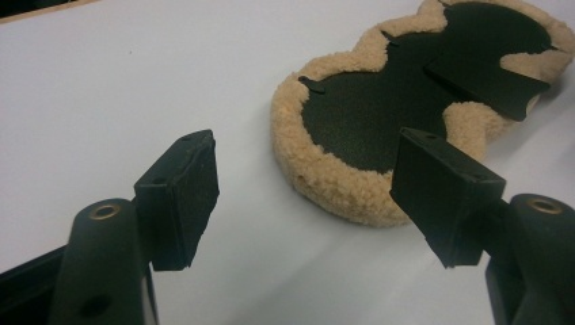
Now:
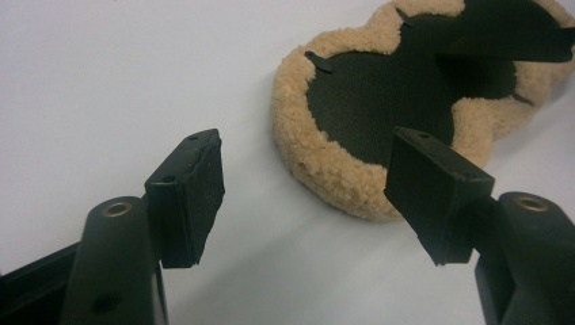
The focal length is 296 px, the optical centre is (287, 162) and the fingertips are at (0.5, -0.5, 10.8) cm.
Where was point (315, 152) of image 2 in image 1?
[312, 164]
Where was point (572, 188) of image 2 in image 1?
out of view
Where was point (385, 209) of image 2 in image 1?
[384, 211]
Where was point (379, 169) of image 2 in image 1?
[373, 175]
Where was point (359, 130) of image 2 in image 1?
[353, 141]
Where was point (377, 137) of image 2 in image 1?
[371, 146]
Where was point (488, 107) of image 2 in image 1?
[478, 109]
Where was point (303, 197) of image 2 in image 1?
[306, 208]
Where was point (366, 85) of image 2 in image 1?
[358, 101]
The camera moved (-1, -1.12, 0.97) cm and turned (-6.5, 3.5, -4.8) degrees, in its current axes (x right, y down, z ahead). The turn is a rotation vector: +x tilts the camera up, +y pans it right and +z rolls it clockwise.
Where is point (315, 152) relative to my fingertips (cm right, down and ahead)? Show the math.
Same point in image 1: (312, 164)
Lens distortion: small
Corrected for the turn = (312, 164) rotated by (6.5, -3.5, 4.8) degrees = (295, 132)
Disparity in x = 295 - 315 = -20 px
Pixels from centre = 295 - 287 = 8 px
Depth = (focal length × move right - pixels from centre × move ahead) / disparity = (296 × (-1) - 8 × 0.97) / (-20) = (-296 - 7.76) / (-20) = -303.76 / (-20) = 15.2 cm
Right of the camera = (x - centre x) × depth / focal length = (315 - 287) × 15.2 / 296 = 1.4 cm
Down from the camera = (y - centre y) × depth / focal length = (152 - 162) × 15.2 / 296 = -0.5 cm
From the fingertips = (right, down, depth) - fingertips = (1.4, -0.5, 15.2) - (0.5, -0.5, 10.8) = (0.9, 0.0, 4.4) cm
Between the fingers? no
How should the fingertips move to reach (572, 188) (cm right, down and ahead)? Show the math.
Same point in image 1: out of view, so can't triangulate
Depth by eye ≈ 19.7 cm
Right of the camera ≈ 19.2 cm
Down from the camera ≈ 1.8 cm
From the fingertips = (right, down, depth) - fingertips = (19.2, 1.8, 19.7) - (0.5, -0.5, 10.8) = (18.7, 2.3, 8.9) cm
Between the fingers? no
